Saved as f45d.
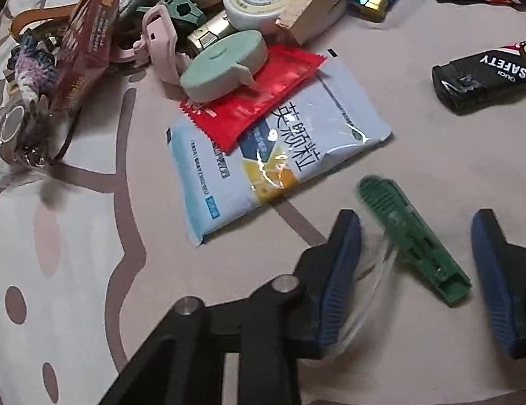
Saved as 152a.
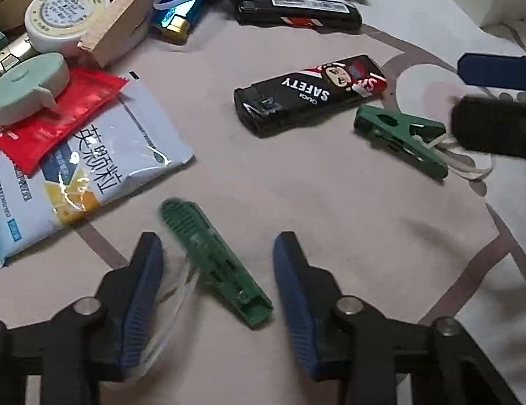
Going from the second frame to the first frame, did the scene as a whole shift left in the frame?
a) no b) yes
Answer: a) no
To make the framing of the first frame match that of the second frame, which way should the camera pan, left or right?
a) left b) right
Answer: b) right
